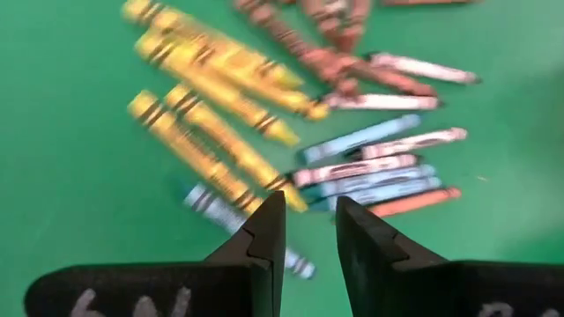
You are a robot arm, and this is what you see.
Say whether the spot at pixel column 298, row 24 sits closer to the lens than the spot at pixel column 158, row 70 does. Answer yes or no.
no
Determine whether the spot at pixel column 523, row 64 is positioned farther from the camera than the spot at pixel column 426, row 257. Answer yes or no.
yes
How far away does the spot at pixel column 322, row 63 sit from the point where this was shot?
6.2 in
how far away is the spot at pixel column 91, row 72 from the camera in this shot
5.1 in
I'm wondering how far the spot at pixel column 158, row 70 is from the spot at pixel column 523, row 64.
11.3 in
